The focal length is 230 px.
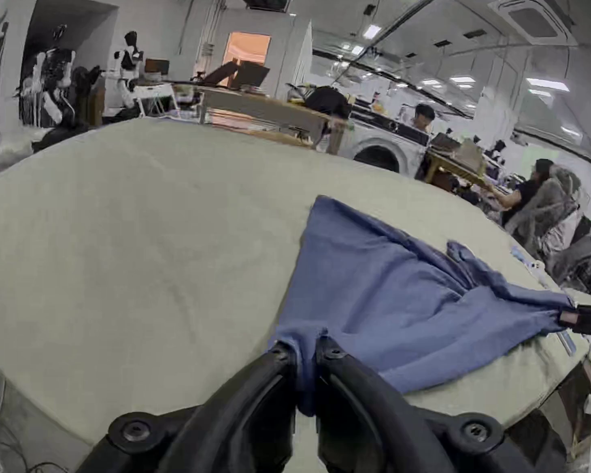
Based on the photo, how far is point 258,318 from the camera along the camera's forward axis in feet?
0.70

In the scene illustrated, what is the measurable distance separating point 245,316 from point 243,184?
31.9cm

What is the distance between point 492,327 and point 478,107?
767.0 centimetres

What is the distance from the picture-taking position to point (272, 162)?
658 millimetres

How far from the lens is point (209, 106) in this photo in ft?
4.04

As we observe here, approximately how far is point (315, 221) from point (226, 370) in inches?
11.19

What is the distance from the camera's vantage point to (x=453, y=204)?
93.2 centimetres

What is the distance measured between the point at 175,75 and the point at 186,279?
6.29 meters

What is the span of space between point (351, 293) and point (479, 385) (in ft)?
0.68

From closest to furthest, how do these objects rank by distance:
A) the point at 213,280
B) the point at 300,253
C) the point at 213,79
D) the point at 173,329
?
the point at 173,329 → the point at 213,280 → the point at 300,253 → the point at 213,79

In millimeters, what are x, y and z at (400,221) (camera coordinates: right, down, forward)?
(259, -37, 529)

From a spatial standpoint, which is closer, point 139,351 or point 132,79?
point 139,351

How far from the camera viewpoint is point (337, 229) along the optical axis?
38.9 cm

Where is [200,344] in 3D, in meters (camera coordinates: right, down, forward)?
(-0.083, 0.093, 0.175)

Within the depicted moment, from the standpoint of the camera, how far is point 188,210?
0.33 m

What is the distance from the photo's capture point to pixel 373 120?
127.5 centimetres

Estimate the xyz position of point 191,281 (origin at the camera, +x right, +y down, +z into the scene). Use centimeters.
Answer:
(-11.1, 4.8, 22.9)

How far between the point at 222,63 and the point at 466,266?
676.5cm

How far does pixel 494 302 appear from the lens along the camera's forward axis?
0.966ft

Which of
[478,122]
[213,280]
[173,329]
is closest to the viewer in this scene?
[173,329]

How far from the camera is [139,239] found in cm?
25.3

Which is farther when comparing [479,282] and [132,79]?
[132,79]
